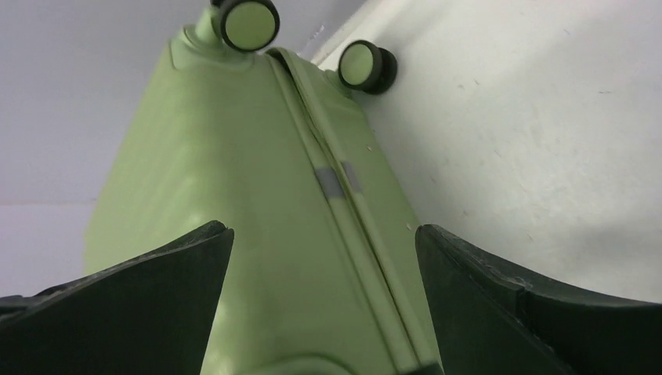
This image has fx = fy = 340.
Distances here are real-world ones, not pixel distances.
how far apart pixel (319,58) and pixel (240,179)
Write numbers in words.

thirty-six centimetres

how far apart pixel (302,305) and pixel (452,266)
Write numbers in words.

twelve centimetres

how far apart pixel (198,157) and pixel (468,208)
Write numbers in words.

twenty-five centimetres

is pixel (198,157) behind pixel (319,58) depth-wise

no

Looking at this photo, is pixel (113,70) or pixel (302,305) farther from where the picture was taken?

pixel (113,70)

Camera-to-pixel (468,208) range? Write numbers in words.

thirty-three centimetres

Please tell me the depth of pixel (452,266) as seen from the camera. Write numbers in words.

eleven centimetres

